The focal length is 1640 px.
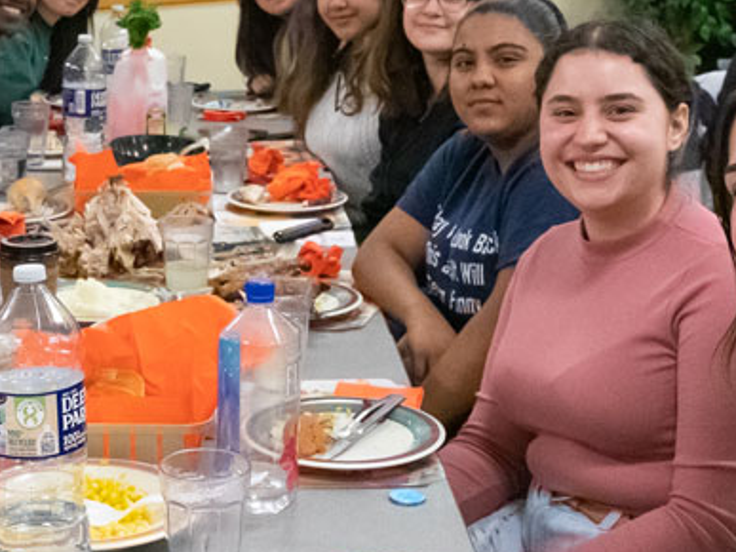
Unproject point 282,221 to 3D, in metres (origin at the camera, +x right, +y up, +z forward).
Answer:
(-0.20, 0.12, 3.77)

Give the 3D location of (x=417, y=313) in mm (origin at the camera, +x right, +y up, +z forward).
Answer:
(89, -69, 3118)

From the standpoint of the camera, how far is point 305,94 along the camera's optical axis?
16.1ft

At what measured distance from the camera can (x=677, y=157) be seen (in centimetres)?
256

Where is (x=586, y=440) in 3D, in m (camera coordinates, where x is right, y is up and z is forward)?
(0.30, -0.23, 2.34)

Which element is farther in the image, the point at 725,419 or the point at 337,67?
the point at 337,67

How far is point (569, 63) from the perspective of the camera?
2466 millimetres

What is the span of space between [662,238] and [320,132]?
239cm

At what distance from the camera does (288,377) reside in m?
2.07

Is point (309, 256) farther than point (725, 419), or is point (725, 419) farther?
point (309, 256)

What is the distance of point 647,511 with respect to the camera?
2.28 m

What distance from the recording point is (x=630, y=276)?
7.60 ft

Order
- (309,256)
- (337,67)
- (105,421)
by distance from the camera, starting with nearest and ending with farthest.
(105,421) → (309,256) → (337,67)

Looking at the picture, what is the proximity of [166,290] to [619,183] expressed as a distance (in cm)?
101

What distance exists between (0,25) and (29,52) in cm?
30

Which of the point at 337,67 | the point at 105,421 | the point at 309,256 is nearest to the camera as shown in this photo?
the point at 105,421

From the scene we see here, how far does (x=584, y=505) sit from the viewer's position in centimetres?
236

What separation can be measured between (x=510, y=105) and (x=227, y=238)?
2.46ft

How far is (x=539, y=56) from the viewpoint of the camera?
120 inches

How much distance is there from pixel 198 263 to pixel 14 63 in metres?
2.62

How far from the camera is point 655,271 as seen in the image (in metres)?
2.29

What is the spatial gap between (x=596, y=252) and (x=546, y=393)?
216mm
